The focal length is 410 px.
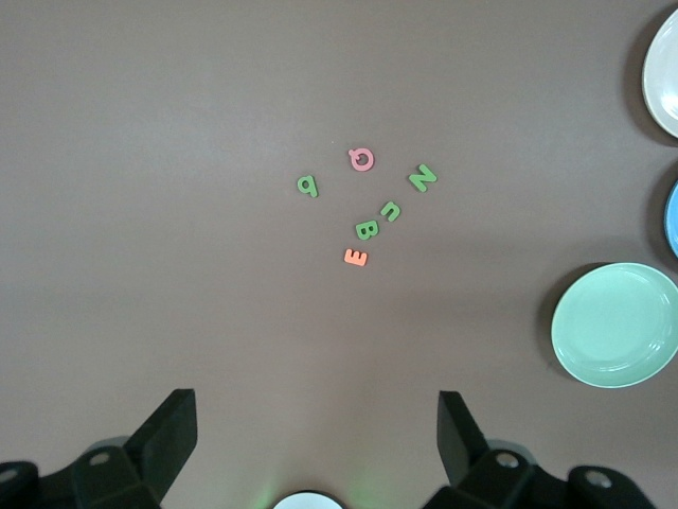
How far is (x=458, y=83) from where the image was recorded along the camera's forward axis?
1.913 ft

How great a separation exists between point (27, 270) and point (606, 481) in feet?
2.62

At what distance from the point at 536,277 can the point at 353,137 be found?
35.2 centimetres

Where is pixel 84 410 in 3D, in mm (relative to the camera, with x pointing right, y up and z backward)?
(-443, -260, -698)

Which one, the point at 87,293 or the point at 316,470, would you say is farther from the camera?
the point at 316,470

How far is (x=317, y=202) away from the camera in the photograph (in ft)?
2.03

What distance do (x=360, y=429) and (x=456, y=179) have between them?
0.43 metres

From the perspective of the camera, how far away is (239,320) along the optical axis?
659 mm

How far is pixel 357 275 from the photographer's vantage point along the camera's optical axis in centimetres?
63.9

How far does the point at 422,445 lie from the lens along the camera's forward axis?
0.69 metres

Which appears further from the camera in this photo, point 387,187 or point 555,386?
point 555,386

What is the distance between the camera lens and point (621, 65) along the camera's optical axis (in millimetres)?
573

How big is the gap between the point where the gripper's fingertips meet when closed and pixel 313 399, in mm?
544

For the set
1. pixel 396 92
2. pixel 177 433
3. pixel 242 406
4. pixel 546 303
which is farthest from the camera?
pixel 242 406

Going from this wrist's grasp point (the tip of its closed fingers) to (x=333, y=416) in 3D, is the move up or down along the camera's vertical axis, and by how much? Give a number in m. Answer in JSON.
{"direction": "down", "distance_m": 0.200}

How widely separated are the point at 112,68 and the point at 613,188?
0.76 meters

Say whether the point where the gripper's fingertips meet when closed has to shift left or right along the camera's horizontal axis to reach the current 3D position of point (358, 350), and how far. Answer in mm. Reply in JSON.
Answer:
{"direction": "right", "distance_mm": 36}

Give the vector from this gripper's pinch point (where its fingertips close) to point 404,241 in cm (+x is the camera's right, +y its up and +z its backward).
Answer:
(10.4, 8.9, -46.2)

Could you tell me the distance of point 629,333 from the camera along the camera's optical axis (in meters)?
0.64

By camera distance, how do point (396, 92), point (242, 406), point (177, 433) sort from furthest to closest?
point (242, 406)
point (396, 92)
point (177, 433)

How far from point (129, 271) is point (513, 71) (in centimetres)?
65.1

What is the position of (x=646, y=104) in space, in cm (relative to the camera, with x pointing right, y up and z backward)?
(42.3, 21.5, -56.6)

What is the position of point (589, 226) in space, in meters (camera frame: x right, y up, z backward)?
(0.372, 0.049, -0.614)

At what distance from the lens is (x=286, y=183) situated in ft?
2.02

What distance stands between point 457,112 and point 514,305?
1.005ft

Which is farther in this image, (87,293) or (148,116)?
(87,293)

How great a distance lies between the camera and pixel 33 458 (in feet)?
2.35
